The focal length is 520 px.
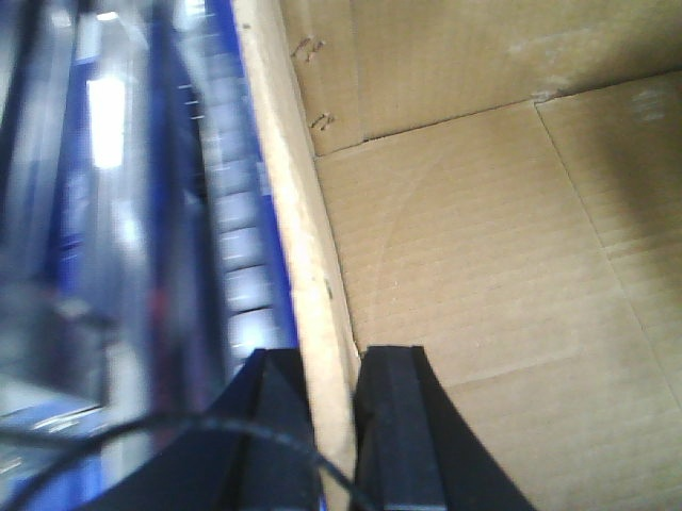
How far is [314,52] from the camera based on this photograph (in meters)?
0.260

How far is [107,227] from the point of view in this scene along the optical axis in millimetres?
406

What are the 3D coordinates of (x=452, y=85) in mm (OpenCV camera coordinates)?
(73, -86, 311)

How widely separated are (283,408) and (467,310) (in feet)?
0.717

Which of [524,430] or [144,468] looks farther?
[524,430]

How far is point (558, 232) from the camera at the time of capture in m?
0.310

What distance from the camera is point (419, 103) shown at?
0.320 metres

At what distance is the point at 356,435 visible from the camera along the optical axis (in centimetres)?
9.2

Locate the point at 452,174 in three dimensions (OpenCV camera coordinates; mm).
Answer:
(78, -36, 332)

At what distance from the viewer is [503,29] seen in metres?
0.275

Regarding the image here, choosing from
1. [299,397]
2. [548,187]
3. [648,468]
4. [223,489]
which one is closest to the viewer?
[223,489]

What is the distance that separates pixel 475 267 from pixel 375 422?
229 mm

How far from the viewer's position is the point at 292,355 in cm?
10.9

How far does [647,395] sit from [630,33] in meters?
0.197

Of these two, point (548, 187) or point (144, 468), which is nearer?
point (144, 468)

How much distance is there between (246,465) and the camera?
79mm

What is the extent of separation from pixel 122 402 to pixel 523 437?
234 mm
